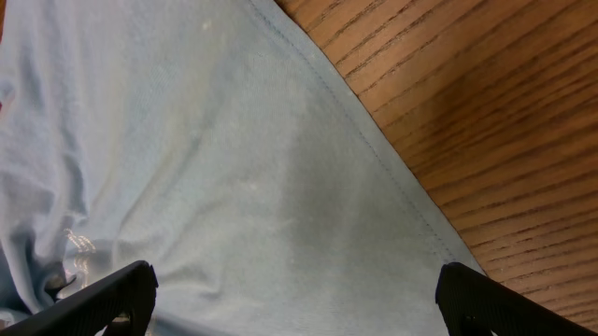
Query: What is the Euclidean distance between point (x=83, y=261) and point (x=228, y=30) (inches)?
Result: Roughly 9.8 in.
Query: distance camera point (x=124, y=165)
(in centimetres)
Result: Roughly 22.2 cm.
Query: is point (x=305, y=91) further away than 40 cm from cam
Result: No.
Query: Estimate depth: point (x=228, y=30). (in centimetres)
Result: Roughly 16.6 cm.
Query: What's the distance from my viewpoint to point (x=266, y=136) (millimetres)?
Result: Roughly 176 mm.
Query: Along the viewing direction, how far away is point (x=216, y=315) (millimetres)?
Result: Roughly 233 mm.
